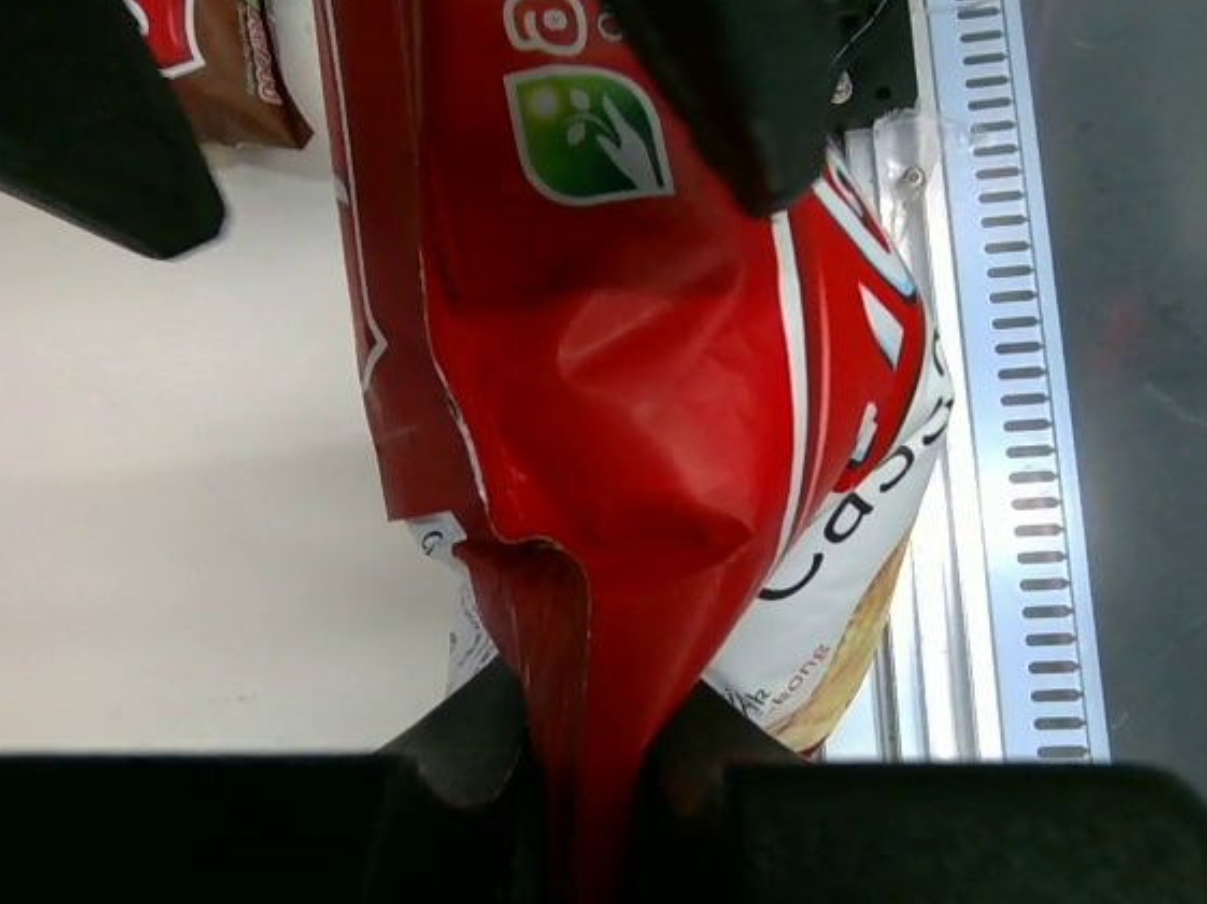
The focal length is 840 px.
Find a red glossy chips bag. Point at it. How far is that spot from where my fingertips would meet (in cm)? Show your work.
Where the fingertips would meet: pixel (597, 609), depth ≈ 14.9 cm
Red glossy chips bag: pixel (655, 405), depth ≈ 7.9 cm
Ahead = object depth - fingertip depth = 7.9 - 14.9 = -7.0 cm
Right of the fingertips ≈ 0.6 cm
Down from the fingertips ≈ -2.8 cm
Straight-line distance = sqrt(ahead^2 + right^2 + down^2) = sqrt((-7.0)^2 + 0.6^2 + (-2.8)^2) = 7.6 cm
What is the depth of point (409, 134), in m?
0.084
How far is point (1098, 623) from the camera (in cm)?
33.3
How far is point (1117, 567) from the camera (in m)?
0.335
